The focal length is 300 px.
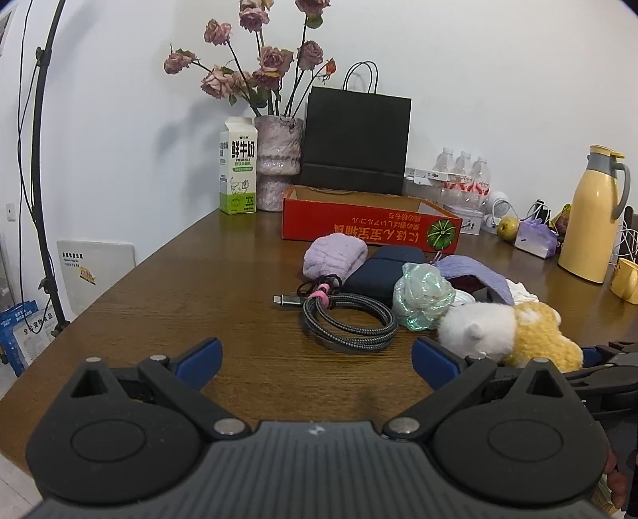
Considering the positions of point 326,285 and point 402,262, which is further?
point 402,262

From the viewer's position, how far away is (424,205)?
2.255ft

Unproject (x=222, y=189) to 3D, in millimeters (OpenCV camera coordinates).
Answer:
(-230, -186, 680)

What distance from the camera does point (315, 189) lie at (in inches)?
27.80

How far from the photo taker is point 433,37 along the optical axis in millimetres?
648

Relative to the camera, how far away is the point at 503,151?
773mm

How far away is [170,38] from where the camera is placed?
2.083 feet

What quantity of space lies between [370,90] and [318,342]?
0.748 metres

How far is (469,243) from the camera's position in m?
0.628

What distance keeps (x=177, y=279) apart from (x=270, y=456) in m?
0.329

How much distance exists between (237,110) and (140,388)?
0.833m

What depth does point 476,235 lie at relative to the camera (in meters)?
0.715

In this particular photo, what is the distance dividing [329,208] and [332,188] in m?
0.240

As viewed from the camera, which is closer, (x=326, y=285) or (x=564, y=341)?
(x=564, y=341)

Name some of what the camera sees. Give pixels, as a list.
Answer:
- coiled cable [351,323]

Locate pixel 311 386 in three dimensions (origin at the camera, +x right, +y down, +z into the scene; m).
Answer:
(-0.004, 0.085, 0.199)

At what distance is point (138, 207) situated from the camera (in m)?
0.830

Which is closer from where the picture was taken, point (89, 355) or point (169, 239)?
point (89, 355)
